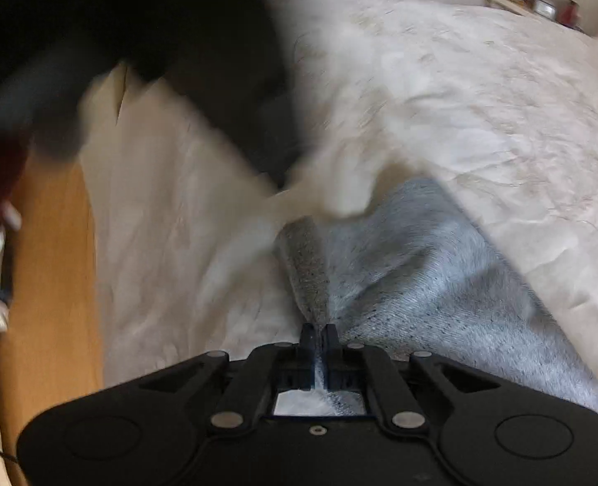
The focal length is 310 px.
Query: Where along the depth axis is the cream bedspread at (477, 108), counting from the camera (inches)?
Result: The depth is 9 inches.
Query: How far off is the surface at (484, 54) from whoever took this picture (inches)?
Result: Looks like 11 inches.
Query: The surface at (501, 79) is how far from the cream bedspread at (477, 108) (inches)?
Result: ~4 inches
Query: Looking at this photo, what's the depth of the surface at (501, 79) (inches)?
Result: Depth: 10 inches.
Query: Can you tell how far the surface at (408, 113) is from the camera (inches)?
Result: The surface at (408, 113) sits about 8 inches away.
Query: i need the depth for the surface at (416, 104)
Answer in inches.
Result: It's roughly 9 inches from the lens.
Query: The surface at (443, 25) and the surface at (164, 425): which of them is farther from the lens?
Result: The more distant is the surface at (443, 25).
